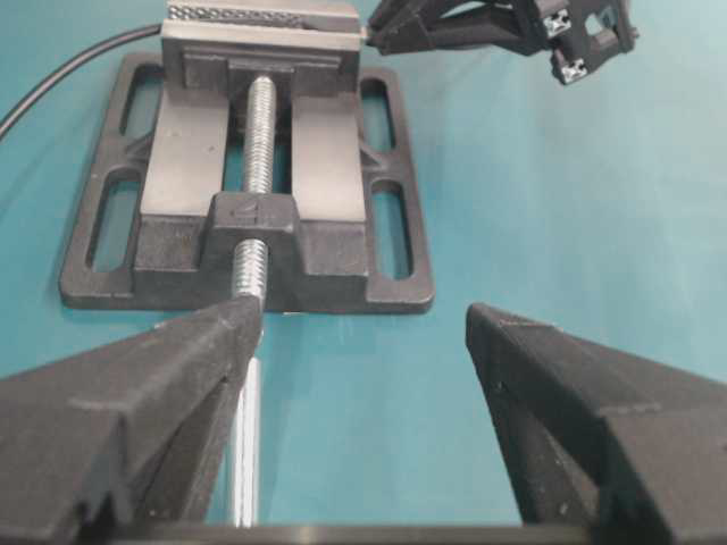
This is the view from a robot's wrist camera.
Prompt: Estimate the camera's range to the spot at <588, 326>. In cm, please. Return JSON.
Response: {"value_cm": 35.2}

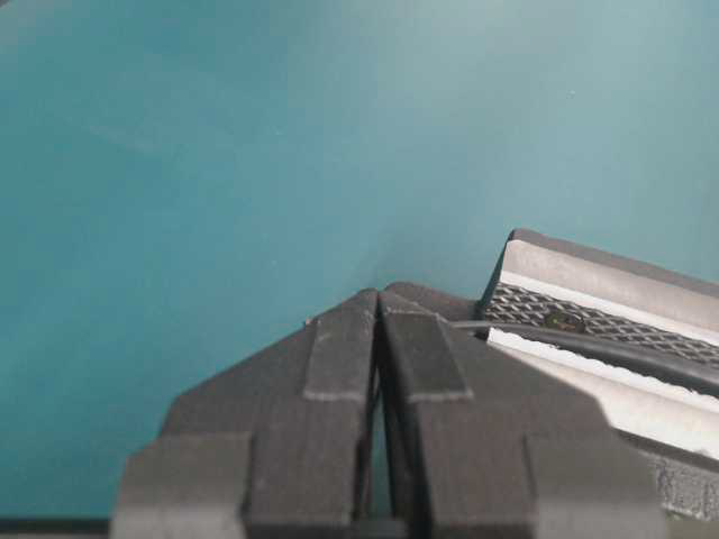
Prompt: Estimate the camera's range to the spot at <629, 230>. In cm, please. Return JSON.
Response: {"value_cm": 30.3}

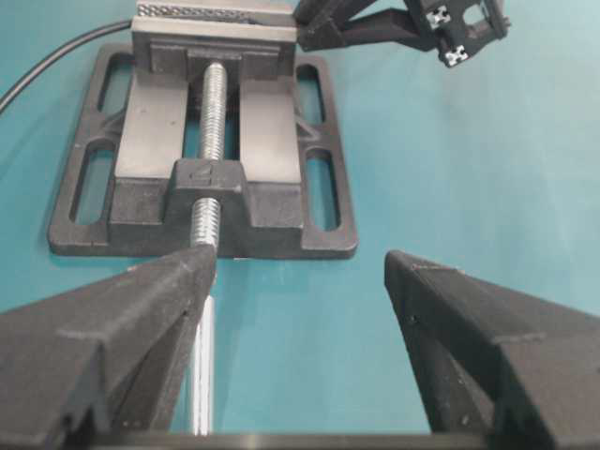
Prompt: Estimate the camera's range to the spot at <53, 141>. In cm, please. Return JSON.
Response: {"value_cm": 38.4}

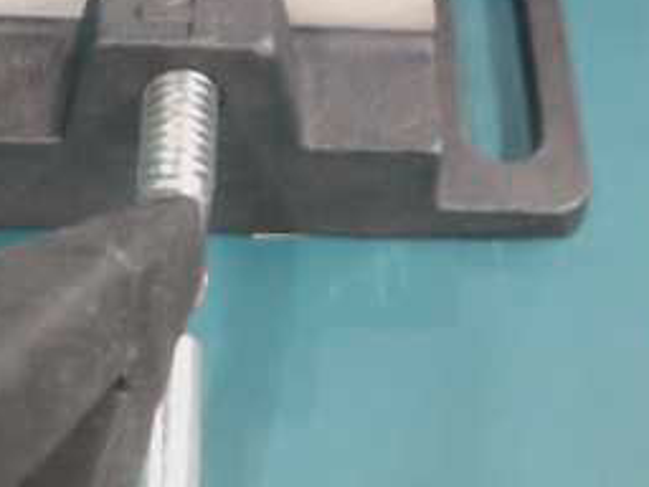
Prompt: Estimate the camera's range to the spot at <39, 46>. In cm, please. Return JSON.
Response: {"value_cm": 32.3}

